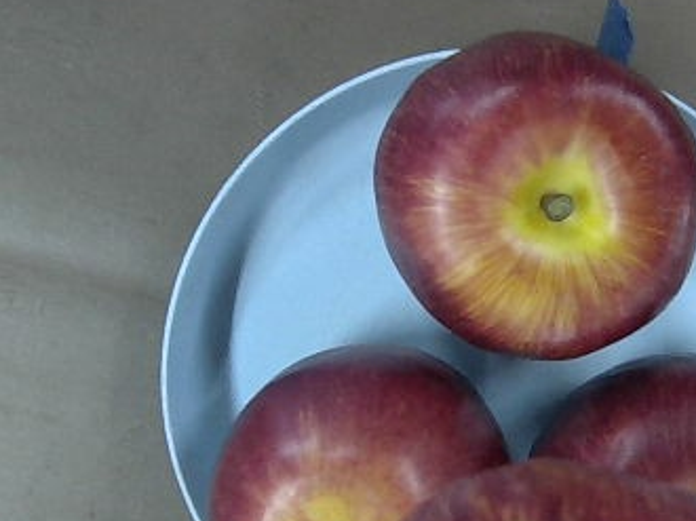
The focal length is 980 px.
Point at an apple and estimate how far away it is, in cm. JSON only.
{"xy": [540, 171], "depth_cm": 21.4}
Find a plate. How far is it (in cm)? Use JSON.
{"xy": [287, 277], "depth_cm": 28.2}
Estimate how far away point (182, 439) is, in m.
0.274
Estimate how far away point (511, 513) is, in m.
0.120
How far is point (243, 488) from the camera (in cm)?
22.9
